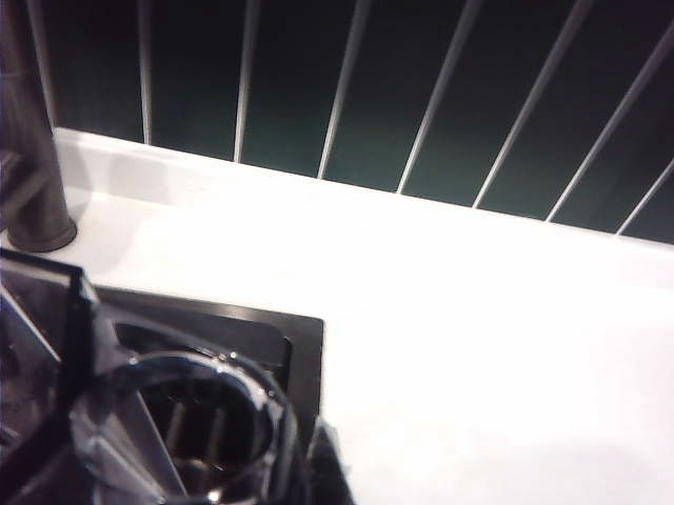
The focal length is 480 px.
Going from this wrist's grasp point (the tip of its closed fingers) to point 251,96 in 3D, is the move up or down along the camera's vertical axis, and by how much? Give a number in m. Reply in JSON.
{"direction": "up", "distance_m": 0.164}

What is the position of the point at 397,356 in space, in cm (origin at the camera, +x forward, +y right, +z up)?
(38.7, 4.4, -8.5)

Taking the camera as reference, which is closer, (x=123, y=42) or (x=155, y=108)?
(x=123, y=42)

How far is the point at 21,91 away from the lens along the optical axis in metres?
0.306

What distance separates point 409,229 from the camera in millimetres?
470

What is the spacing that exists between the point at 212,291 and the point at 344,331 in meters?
0.114

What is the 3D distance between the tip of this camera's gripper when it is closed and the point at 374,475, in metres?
0.242

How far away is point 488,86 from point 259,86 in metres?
0.185

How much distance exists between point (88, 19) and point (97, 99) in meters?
0.064

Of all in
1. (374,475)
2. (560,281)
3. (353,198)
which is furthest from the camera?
(560,281)

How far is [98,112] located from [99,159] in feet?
0.134

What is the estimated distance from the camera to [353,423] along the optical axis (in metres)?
0.335

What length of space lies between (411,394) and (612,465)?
0.155 m

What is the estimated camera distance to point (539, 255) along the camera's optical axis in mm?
490

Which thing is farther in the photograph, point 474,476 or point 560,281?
point 560,281

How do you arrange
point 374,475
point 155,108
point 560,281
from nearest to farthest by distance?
point 374,475
point 155,108
point 560,281

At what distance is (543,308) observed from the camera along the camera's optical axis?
0.467 metres

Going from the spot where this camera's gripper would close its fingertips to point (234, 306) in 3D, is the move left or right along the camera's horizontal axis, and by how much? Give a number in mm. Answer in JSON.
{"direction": "left", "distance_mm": 78}

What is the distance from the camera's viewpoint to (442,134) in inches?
16.42

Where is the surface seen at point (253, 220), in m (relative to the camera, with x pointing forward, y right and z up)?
(0.463, -0.087, 0.030)

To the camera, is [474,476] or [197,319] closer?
[474,476]

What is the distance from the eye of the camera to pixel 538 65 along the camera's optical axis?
37.8 centimetres

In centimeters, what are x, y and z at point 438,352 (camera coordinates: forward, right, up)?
(39.9, 7.9, -8.5)

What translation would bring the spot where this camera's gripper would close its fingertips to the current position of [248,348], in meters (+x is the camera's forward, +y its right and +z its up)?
(0.258, -0.061, -0.035)

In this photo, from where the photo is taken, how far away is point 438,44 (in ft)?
1.206

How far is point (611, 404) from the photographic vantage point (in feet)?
1.298

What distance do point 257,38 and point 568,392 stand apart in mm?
375
